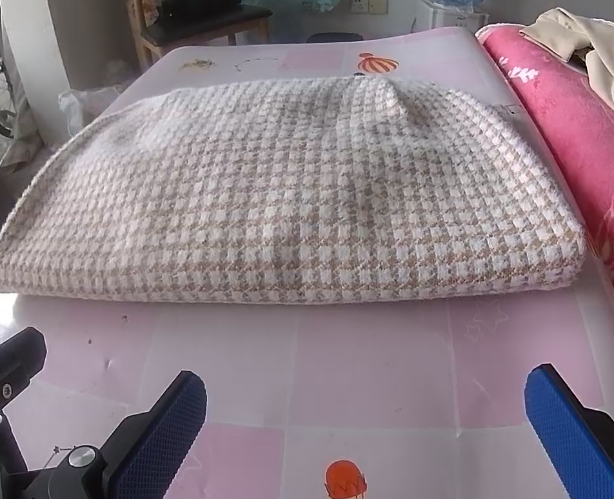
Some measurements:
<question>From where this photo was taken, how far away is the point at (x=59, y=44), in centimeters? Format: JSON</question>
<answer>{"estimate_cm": 119.5}</answer>
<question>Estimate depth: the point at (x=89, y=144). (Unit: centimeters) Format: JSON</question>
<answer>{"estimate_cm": 36.9}</answer>
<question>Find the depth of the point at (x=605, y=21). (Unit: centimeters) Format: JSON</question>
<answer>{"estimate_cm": 45.5}</answer>
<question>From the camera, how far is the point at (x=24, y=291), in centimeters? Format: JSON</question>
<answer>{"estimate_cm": 26.9}</answer>
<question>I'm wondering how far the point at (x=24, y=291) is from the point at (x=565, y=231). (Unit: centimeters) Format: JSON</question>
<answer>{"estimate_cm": 40.3}</answer>
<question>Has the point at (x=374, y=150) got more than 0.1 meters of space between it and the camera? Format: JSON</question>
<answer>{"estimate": true}</answer>
